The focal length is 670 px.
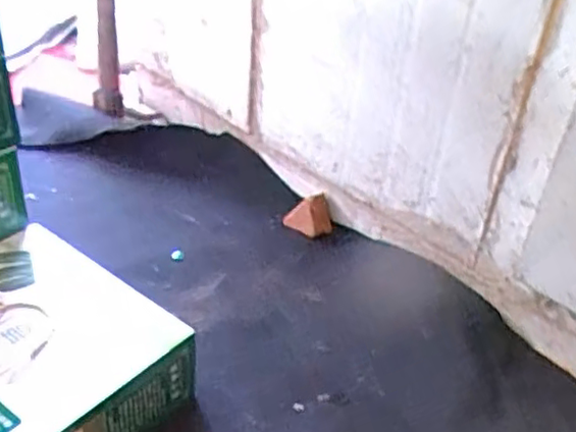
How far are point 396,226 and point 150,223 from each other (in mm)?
476

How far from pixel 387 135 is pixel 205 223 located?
40.8 cm

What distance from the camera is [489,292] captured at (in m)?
1.150

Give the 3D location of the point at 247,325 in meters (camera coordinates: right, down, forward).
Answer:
(-0.069, 0.185, 1.128)

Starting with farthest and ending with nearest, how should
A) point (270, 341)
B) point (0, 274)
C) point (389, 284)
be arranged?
point (389, 284)
point (270, 341)
point (0, 274)

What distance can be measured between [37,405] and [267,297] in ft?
1.581

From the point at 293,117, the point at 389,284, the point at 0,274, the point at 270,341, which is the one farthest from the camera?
the point at 293,117

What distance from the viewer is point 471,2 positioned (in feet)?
3.418

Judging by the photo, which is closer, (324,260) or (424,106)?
(424,106)

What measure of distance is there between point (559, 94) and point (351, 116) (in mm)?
410

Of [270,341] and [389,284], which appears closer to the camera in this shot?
[270,341]

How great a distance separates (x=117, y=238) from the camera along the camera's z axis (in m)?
1.286

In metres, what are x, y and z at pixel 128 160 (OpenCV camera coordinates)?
(-0.327, -0.114, 1.386)

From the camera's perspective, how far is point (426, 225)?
118.6cm

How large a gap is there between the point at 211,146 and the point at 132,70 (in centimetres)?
67.6

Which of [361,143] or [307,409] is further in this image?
[361,143]

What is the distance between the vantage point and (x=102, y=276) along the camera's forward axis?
0.979 m

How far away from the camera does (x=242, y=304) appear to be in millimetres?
1175

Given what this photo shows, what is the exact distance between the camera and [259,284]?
1226 millimetres

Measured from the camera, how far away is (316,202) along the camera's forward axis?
135.7 cm

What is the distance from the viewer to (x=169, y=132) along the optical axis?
1.454m

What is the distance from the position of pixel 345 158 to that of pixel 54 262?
1.874ft

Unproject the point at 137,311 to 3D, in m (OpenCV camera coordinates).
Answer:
(-0.208, 0.131, 0.927)
